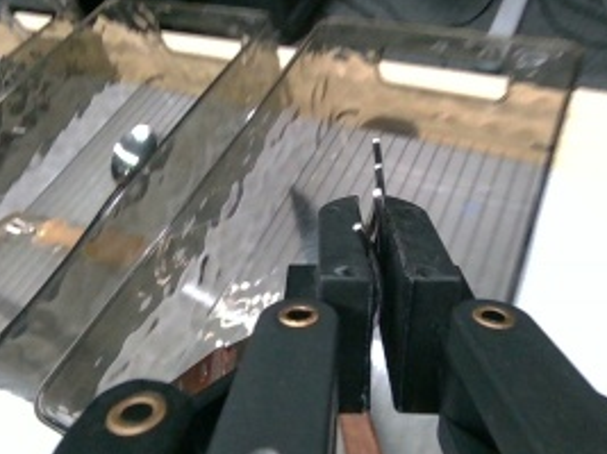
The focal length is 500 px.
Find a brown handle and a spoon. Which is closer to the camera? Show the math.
Brown handle: pixel (360, 446), depth ≈ 21.1 cm
Spoon: pixel (132, 148), depth ≈ 35.7 cm
Compare the depths: 21.1 < 35.7
Answer: brown handle
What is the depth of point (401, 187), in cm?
31.2
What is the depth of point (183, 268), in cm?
24.9
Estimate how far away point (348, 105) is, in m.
0.35
